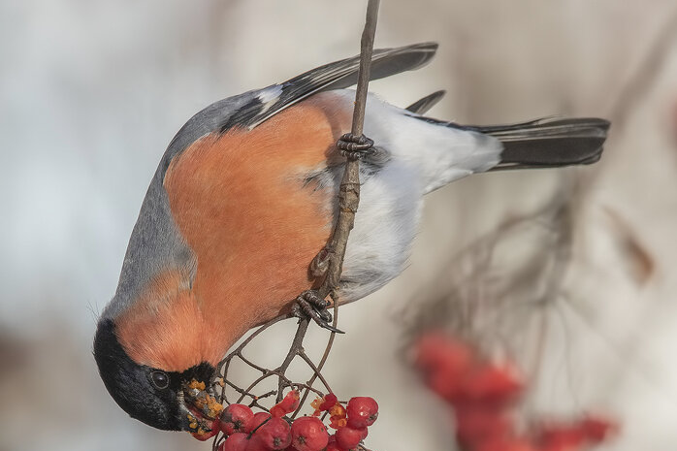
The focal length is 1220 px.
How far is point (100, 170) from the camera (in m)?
0.379
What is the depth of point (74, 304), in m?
0.386
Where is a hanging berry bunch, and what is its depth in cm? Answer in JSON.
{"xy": [498, 332], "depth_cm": 39.4}
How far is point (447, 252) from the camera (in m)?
0.395
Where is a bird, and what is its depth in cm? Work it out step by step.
Location: (283, 217)
Edge pixels: (93, 345), (605, 120)
Size in the image = sqrt((605 - 93)^2 + (345 - 120)^2) = 559 px
Actual size ≈ 14.4 cm
Distance from the camera = focal length * actual size / size in the image = 1220 * 14.4 / 559 = 31.4 cm
